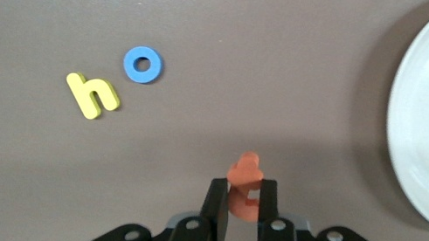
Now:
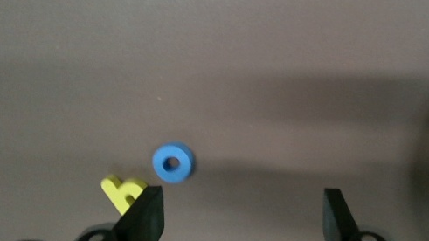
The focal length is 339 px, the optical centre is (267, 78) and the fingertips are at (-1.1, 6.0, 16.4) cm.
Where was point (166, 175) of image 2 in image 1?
[135, 74]
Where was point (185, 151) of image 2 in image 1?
[158, 54]
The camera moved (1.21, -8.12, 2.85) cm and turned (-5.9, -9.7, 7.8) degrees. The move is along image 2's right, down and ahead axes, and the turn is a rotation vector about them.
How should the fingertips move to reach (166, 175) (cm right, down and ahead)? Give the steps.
Match in image 1: (135, 74)
Lens distortion: small
Without the rotation = (135, 74) rotated by (5.9, 9.7, -7.8) degrees = (195, 53)
Shift in y = 53 − 175 = -122 px
Pixels from centre = 53 − 78 = -25 px
Depth = (focal length × move down − pixels from centre × move ahead) / shift = (339 × (-8.12) − (-25) × 2.85) / (-122) = (-2752.68 − (-71.25)) / (-122) = -2681.43 / (-122) = 22.0 cm
Right of the camera = (x − centre x) × depth / focal length = (166 − 267) × 22.0 / 339 = -6.6 cm
Down from the camera = (y − centre y) × depth / focal length = (175 − 78) × 22.0 / 339 = 6.3 cm
Offset = (right, down, depth) − fingertips = (-6.6, 6.3, 22.0) − (-1.1, 6.0, 16.4) = (-5.5, 0.3, 5.6) cm
Between the fingers? no
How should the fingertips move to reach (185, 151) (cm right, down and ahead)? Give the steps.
Match in image 1: (158, 54)
Lens distortion: small
Without the rotation = (158, 54) rotated by (5.9, 9.7, -7.8) degrees = (213, 31)
Shift in y = 31 − 151 = -120 px
Pixels from centre = 31 − 78 = -47 px
Depth = (focal length × move down − pixels from centre × move ahead) / shift = (339 × (-8.12) − (-47) × 2.85) / (-120) = (-2752.68 − (-133.95)) / (-120) = -2618.73 / (-120) = 21.8 cm
Right of the camera = (x − centre x) × depth / focal length = (185 − 267) × 21.8 / 339 = -5.3 cm
Down from the camera = (y − centre y) × depth / focal length = (151 − 78) × 21.8 / 339 = 4.7 cm
Offset = (right, down, depth) − fingertips = (-5.3, 4.7, 21.8) − (-1.1, 6.0, 16.4) = (-4.2, -1.3, 5.4) cm
Between the fingers? no
